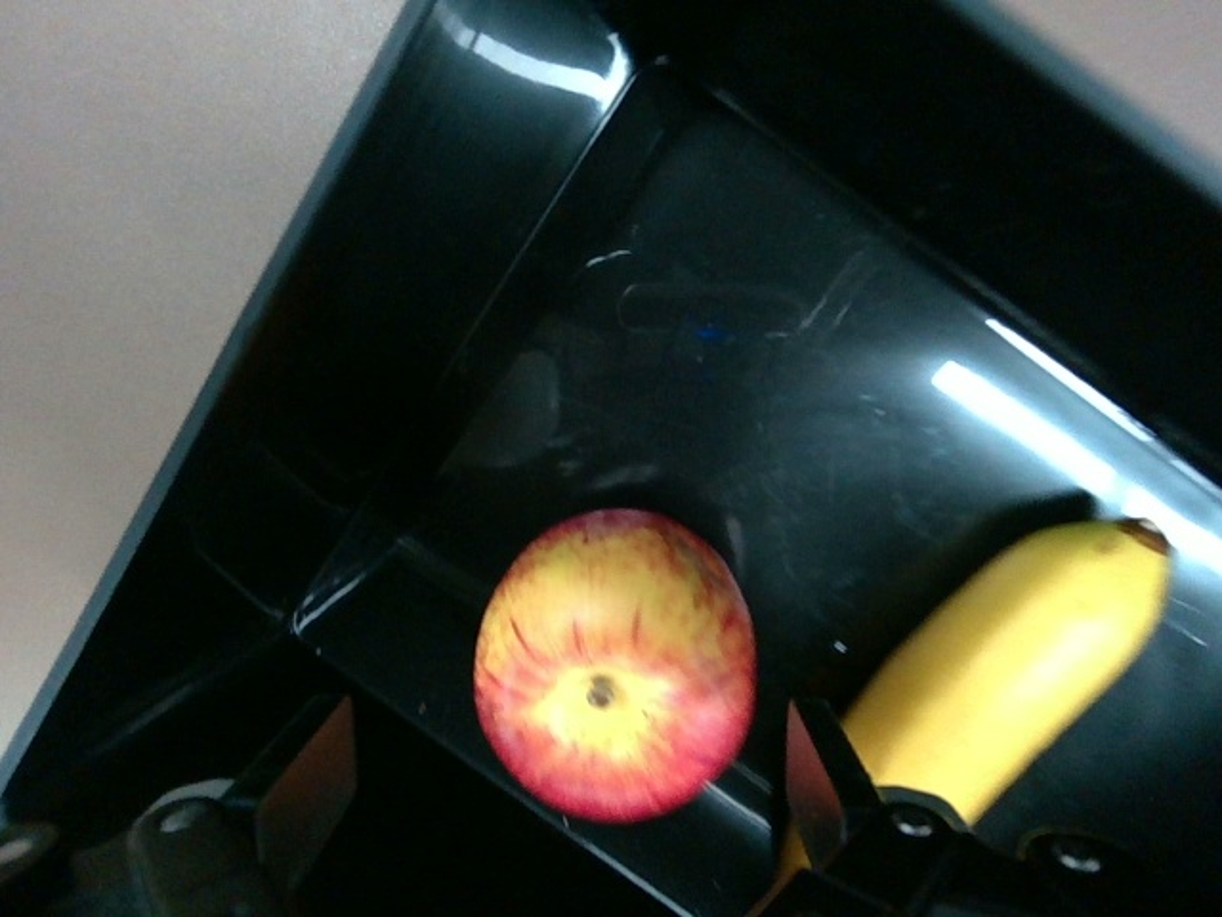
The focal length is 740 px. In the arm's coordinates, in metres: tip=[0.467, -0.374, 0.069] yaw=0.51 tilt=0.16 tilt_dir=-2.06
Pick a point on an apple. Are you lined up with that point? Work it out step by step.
Apple: at (617, 639)
Going straight down, the gripper lands at: (574, 735)
Gap right in the picture ≈ 0.011 m
Gap up in the picture ≈ 0.025 m
Picture right, in the arm's axes = (cos(yaw), sin(yaw)) = (cos(0.51), sin(0.51)) = (0.873, 0.488)
Picture up, in the arm's axes = (-sin(yaw), cos(yaw)) = (-0.488, 0.873)
Move = gap right × picture right + gap up × picture up = 0.011 × (0.873, 0.488) + 0.025 × (-0.488, 0.873) = (-0.003, 0.027) m
Goal = tip + move = (0.467, -0.374) + (-0.003, 0.027) = (0.464, -0.347) m
Distance to move = √((-0.003)² + 0.027²) = 0.027 m
Lined up (within 0.02 m)? 0.027 ≥ 0.02, so no
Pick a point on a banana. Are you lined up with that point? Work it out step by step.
Banana: at (1041, 631)
Going straight down, the gripper lands at: (574, 735)
Gap right in the picture ≈ 0.112 m
Gap up in the picture ≈ 0.016 m
Picture right, in the arm's axes = (cos(yaw), sin(yaw)) = (cos(0.51), sin(0.51)) = (0.873, 0.488)
Picture up, in the arm's axes = (-sin(yaw), cos(yaw)) = (-0.488, 0.873)
Move = gap right × picture right + gap up × picture up = 0.112 × (0.873, 0.488) + 0.016 × (-0.488, 0.873) = (0.090, 0.069) m
Goal = tip + move = (0.467, -0.374) + (0.090, 0.069) = (0.557, -0.305) m
Distance to move = √(0.090² + 0.069²) = 0.113 m
Lined up (within 0.02 m)? 0.113 ≥ 0.02, so no
